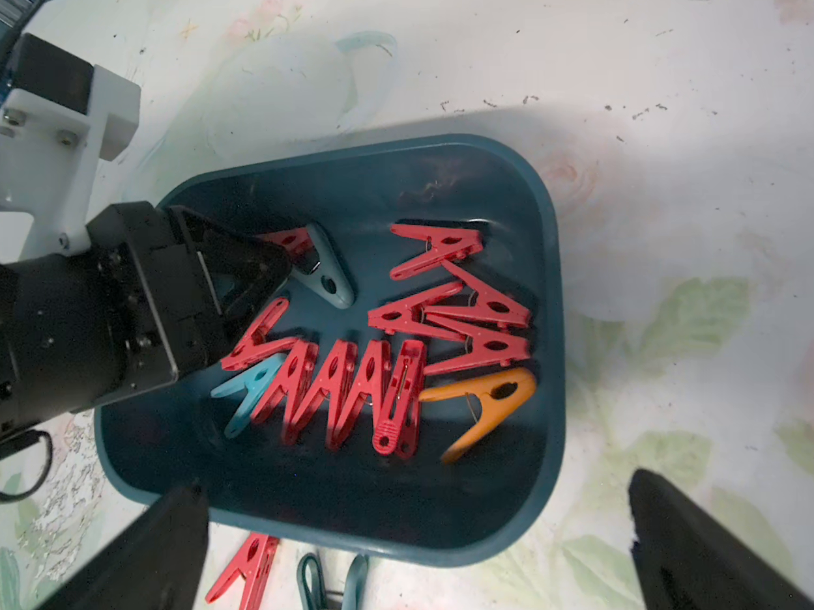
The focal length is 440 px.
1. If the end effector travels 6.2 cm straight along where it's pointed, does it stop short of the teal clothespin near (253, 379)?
Yes
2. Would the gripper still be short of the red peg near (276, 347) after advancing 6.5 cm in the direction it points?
Yes
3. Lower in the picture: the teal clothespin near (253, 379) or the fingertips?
The fingertips
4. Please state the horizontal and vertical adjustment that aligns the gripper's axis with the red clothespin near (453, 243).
2.6 cm to the right; 2.6 cm down
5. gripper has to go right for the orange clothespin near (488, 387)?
Yes
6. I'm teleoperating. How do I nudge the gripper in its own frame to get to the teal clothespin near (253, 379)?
9.6 cm to the left; 10.4 cm down; 14.7 cm forward
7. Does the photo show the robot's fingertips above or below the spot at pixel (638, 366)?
Below
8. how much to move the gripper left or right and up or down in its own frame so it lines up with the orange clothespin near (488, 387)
4.0 cm to the right; 6.9 cm down
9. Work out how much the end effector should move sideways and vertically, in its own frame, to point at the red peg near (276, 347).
8.3 cm to the left; 8.8 cm down
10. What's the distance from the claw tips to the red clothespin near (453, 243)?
17.2 cm
